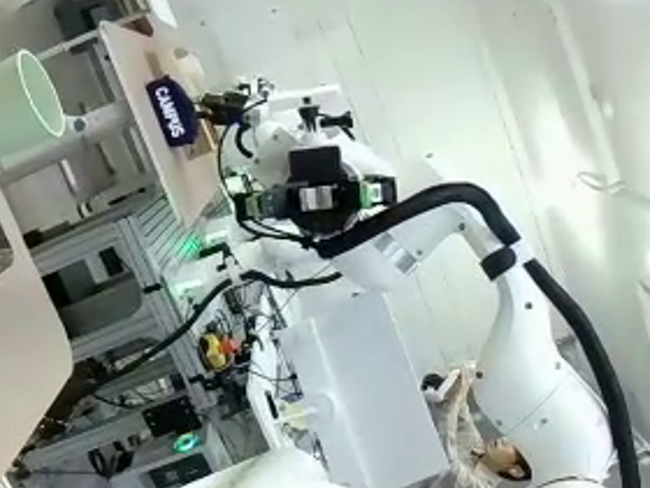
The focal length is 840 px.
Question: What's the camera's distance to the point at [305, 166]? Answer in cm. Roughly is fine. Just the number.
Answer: 87

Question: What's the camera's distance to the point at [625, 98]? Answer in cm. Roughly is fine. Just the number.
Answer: 368

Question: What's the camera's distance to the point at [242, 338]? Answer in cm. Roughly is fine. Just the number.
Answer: 266

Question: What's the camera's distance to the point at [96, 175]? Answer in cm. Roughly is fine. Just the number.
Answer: 446

